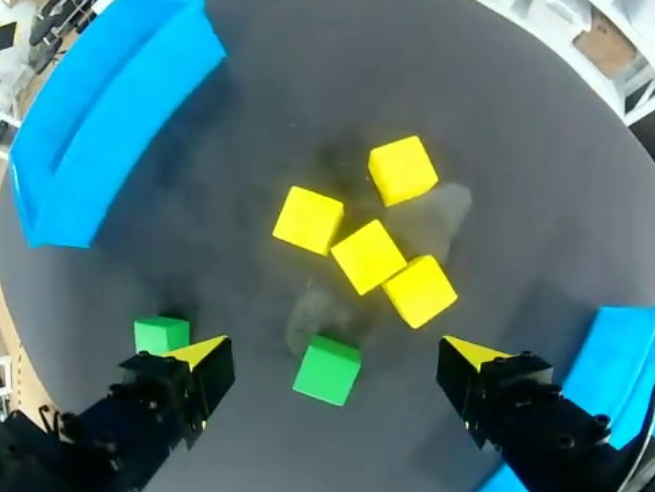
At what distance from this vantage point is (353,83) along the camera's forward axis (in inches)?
7.28

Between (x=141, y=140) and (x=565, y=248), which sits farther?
(x=141, y=140)

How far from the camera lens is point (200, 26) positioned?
0.497 ft

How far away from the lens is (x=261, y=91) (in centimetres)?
19.2

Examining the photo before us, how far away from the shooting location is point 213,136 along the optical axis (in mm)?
193

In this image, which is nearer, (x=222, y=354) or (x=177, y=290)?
(x=222, y=354)

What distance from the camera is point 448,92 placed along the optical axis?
0.579ft

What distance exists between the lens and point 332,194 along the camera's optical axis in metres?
0.180

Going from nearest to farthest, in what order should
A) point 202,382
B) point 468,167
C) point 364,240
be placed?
point 202,382 → point 364,240 → point 468,167

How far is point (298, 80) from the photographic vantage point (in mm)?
190

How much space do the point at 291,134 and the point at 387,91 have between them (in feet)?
0.249

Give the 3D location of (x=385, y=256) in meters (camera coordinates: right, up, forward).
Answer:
(0.029, -0.006, 0.145)

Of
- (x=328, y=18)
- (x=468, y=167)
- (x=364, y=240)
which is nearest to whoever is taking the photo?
(x=364, y=240)

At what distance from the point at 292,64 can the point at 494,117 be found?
16.0cm

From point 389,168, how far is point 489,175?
7.9cm

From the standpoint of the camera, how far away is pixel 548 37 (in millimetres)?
168

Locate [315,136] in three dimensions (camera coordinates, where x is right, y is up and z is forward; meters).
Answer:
(-0.009, 0.074, 0.184)

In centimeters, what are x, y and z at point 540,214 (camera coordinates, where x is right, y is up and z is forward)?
(15.1, 2.2, 16.2)

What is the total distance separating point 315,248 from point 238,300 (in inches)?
2.77

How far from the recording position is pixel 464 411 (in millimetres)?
72

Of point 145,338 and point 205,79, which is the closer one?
point 145,338

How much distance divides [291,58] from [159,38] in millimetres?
107

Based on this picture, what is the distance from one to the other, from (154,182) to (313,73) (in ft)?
0.491
